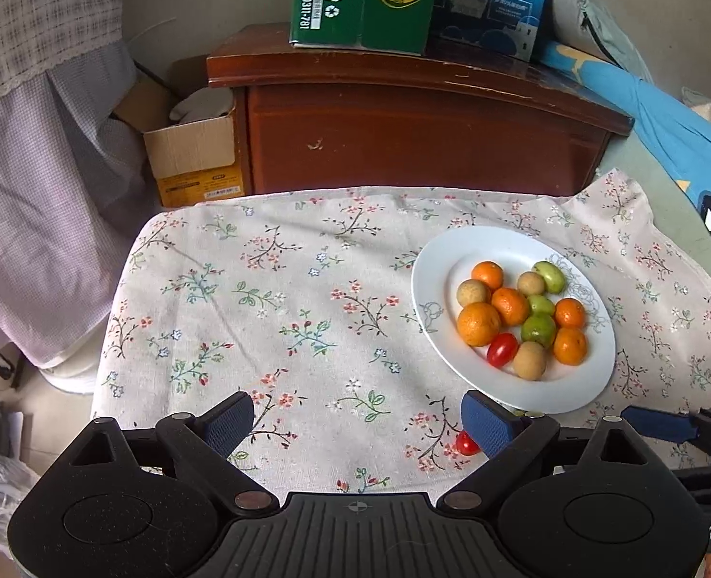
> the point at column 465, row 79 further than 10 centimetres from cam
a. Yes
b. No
a
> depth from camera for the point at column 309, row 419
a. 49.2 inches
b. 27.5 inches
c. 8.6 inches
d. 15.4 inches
c
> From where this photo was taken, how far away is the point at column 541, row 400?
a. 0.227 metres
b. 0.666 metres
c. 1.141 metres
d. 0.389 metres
a
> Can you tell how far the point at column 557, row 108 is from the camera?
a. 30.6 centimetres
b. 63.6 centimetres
a
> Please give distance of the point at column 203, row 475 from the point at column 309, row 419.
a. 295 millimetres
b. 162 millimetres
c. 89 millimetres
b
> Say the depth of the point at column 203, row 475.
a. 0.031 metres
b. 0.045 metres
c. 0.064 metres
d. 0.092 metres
c
